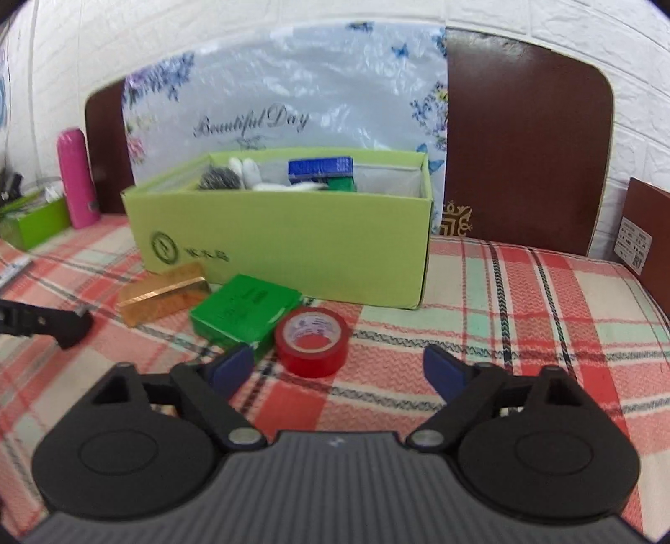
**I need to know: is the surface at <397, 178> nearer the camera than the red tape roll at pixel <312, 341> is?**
No.

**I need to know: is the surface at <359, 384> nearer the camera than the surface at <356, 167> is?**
Yes.

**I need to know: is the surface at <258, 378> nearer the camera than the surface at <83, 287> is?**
Yes.

